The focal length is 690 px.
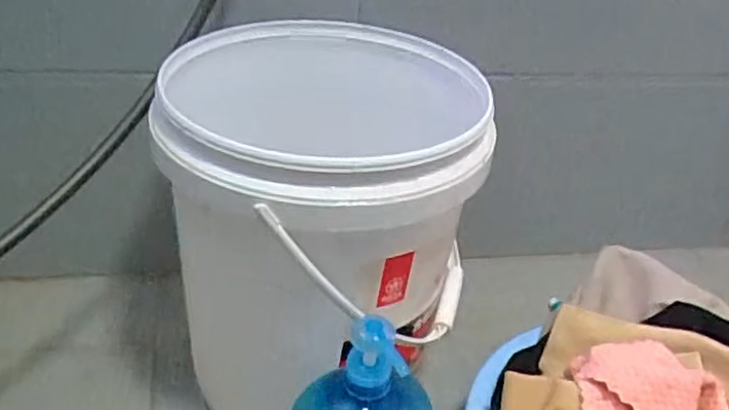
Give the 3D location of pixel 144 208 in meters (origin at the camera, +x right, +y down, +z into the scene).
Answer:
(-0.252, 0.004, 0.773)

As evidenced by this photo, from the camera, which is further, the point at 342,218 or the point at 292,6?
the point at 292,6

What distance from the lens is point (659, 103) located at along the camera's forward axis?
3.010 feet

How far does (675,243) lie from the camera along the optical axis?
1.069 m

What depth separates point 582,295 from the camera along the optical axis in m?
0.732

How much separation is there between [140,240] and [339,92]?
0.289m

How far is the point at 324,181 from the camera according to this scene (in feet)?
1.643

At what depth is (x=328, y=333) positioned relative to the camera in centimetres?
62.3

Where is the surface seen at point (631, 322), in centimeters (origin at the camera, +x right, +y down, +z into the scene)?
(26.2, 11.5, 69.7)

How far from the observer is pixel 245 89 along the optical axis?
0.674m

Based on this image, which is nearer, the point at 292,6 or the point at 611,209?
the point at 292,6

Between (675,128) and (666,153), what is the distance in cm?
4.1

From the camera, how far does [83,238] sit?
2.499ft

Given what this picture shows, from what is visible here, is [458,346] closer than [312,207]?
No

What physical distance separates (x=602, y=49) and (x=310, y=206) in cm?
54.8

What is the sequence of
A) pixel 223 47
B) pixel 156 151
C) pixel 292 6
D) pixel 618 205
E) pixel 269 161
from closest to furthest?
pixel 269 161, pixel 156 151, pixel 223 47, pixel 292 6, pixel 618 205

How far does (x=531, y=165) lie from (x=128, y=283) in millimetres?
550

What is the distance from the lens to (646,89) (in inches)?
35.47

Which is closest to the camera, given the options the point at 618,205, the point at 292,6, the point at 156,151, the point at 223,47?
the point at 156,151

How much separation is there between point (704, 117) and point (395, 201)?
61.7 cm

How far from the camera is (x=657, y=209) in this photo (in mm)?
1032

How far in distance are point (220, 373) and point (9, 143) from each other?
335 millimetres

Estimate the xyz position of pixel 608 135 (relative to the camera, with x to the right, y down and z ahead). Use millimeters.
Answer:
(322, -93, 941)
